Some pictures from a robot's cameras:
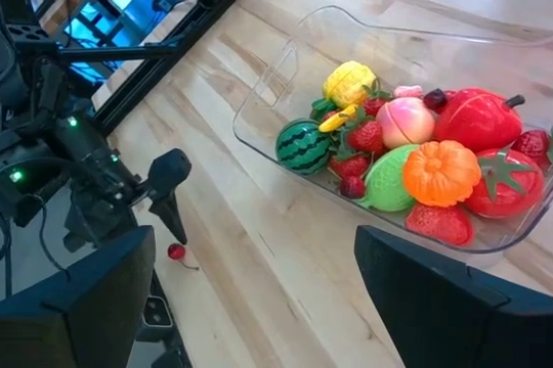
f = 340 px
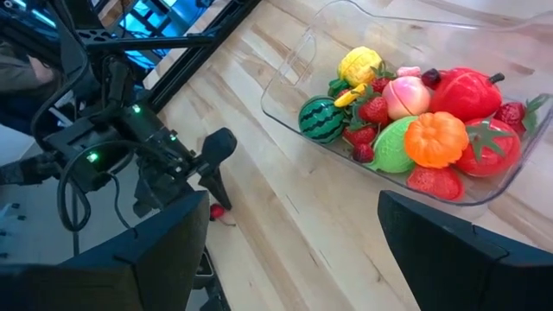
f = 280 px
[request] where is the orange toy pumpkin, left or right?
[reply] Right
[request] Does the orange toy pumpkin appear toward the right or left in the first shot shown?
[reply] Right
